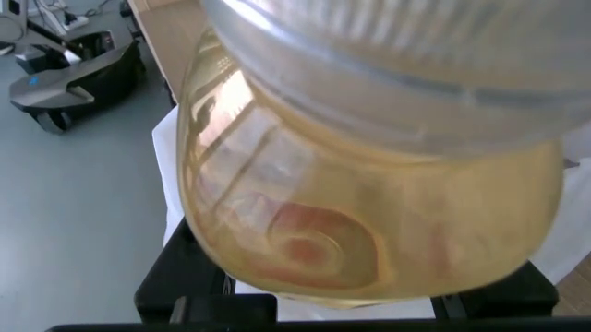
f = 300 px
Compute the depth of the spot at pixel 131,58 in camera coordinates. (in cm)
148.7 cm
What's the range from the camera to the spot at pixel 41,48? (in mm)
1398 mm
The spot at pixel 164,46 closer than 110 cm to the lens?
yes
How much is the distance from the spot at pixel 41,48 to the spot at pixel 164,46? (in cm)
141.5 cm
